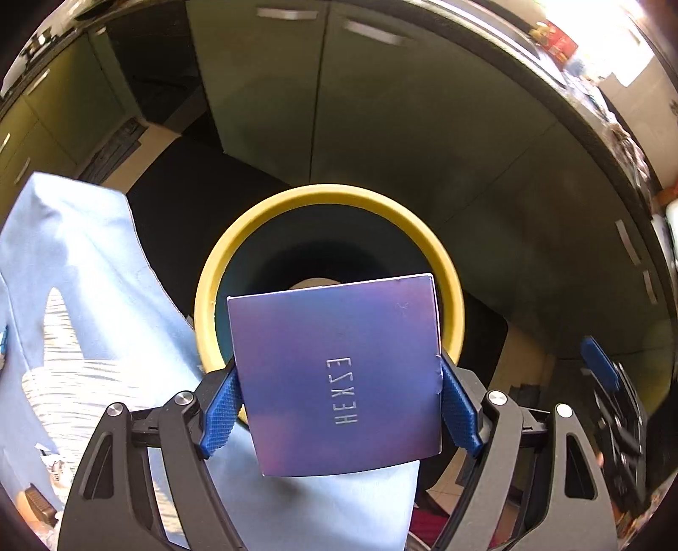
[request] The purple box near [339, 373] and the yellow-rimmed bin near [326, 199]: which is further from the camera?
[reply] It would be the yellow-rimmed bin.
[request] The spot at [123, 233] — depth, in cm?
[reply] That's 24.5 cm.
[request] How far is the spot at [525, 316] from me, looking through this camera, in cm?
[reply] Depth: 73.3 cm.
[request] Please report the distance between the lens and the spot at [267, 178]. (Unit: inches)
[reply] Close to 36.2 in.
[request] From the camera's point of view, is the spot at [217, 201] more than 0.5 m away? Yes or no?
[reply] yes
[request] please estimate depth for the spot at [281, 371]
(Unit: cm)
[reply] 9.0 cm or so.
